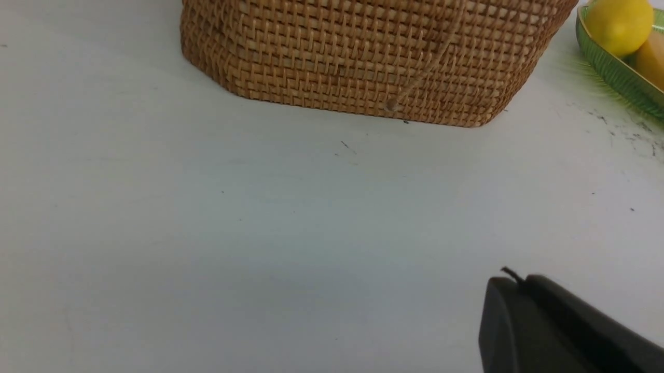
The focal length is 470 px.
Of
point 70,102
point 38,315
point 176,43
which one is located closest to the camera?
point 38,315

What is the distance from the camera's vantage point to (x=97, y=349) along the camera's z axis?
0.589 ft

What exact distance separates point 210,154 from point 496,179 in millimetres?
195

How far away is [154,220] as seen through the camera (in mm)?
226

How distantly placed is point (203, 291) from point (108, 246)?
0.047 meters

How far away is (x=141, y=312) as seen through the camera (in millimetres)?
194

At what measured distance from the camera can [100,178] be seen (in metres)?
0.235

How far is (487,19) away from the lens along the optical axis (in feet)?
0.930

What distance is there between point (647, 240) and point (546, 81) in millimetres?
205

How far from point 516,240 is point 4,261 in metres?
0.268

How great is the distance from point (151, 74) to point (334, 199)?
0.146 meters

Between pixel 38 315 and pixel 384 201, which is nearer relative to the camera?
pixel 38 315

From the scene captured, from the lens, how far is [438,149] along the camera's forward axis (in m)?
0.334

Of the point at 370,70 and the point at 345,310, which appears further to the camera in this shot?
the point at 370,70

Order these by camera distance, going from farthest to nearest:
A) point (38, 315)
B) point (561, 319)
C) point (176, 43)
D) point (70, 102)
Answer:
point (176, 43)
point (70, 102)
point (38, 315)
point (561, 319)

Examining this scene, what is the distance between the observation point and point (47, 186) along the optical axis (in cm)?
22.4

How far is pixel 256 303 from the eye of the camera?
21.2 cm

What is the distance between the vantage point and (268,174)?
0.271 meters

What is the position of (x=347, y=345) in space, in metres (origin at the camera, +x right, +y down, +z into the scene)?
(0.005, 0.069, 0.210)

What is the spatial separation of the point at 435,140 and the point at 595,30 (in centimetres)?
26.3

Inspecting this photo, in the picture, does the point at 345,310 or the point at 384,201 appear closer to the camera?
the point at 345,310

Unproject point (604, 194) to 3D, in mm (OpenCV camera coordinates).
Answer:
(206, 1, 360)

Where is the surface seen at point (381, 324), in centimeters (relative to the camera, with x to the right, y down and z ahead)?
(2.2, 6.3, 22.3)
